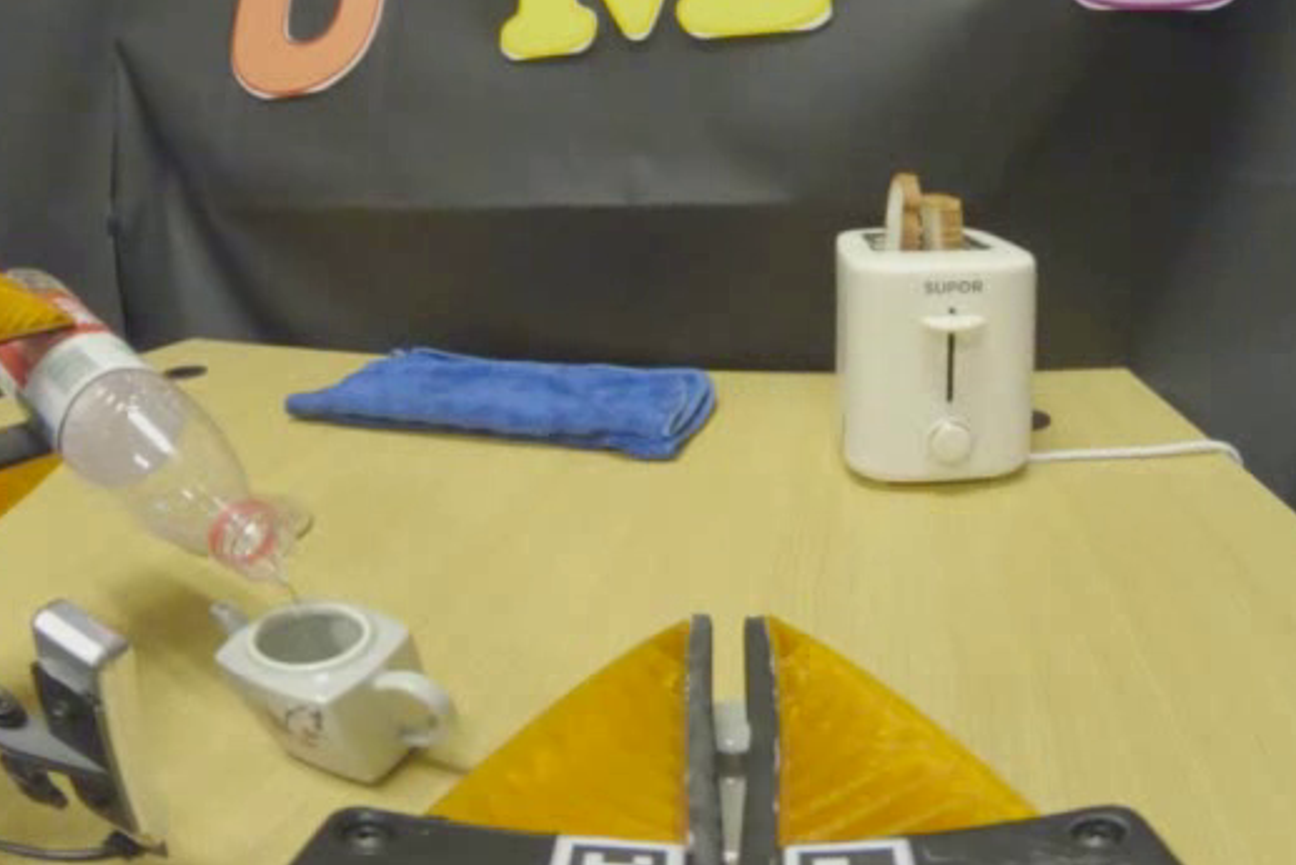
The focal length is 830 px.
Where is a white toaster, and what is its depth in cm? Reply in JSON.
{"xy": [936, 349], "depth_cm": 51.1}
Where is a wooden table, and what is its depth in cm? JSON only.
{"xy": [1131, 655], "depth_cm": 31.3}
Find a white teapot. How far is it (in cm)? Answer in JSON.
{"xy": [334, 683], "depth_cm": 22.4}
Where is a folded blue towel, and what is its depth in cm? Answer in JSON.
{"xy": [502, 399], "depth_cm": 68.5}
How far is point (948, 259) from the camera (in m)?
0.516
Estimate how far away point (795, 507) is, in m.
0.523
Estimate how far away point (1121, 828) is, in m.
0.066
